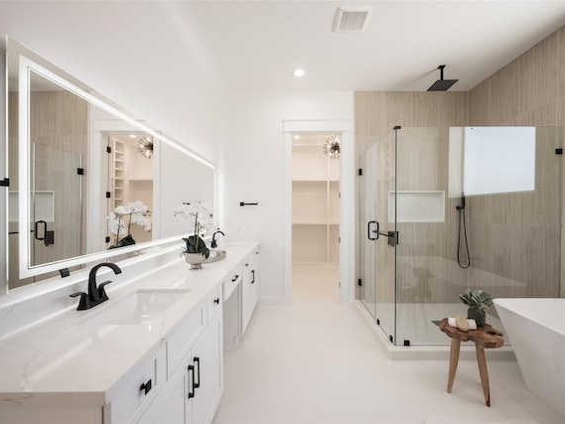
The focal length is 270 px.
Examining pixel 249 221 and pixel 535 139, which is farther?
pixel 249 221

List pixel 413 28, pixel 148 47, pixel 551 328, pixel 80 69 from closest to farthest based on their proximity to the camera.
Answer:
pixel 80 69 < pixel 551 328 < pixel 148 47 < pixel 413 28

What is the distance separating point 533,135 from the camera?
245 centimetres

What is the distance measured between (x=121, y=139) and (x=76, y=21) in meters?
0.56

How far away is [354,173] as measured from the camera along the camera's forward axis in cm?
368

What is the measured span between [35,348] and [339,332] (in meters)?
2.54

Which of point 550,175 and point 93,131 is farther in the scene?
point 550,175

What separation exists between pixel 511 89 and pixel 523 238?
1654 millimetres

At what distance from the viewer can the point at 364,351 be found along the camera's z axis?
8.05ft

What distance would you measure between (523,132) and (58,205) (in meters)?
3.55

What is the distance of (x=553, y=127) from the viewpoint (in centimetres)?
238

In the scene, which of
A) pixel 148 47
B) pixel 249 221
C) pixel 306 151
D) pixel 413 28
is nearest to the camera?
pixel 148 47

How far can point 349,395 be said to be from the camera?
1881 millimetres

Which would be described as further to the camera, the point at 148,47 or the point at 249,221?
the point at 249,221

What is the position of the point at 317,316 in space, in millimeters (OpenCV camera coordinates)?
(426, 1262, 3287)

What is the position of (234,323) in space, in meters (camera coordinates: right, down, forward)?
(-0.43, 1.01, 2.50)

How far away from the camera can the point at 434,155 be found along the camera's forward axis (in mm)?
2645

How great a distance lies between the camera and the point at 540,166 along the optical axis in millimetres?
2447

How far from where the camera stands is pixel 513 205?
256 cm

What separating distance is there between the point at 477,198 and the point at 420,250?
80cm

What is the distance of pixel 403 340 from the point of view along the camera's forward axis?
2.40 m

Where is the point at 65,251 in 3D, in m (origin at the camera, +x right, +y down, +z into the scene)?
(-0.93, 0.17, 1.21)

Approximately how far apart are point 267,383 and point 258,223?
205 cm
